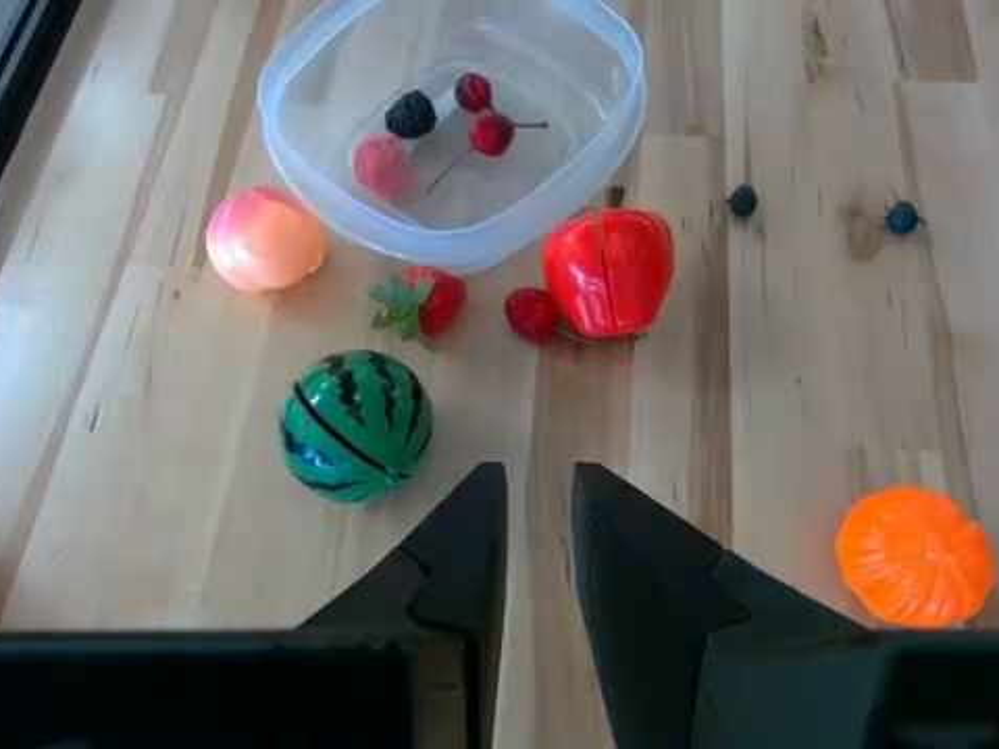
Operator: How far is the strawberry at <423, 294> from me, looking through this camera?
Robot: 0.304 meters
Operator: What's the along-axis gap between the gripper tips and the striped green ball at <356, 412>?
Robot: 0.135 meters
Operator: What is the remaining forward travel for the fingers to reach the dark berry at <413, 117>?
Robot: 0.282 meters
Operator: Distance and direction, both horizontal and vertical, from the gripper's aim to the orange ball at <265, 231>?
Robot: Left: 0.114 meters and up: 0.014 meters
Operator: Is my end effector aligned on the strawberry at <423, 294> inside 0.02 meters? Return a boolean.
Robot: False
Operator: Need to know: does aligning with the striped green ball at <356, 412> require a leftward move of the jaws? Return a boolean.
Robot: True
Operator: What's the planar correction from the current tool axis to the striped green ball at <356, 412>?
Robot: Left: 0.060 meters and down: 0.042 meters
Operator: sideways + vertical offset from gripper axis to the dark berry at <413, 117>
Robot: Left: 0.052 meters and up: 0.065 meters
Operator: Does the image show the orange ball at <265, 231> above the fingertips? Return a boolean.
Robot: True
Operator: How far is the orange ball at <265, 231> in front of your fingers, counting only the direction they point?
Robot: 0.217 meters
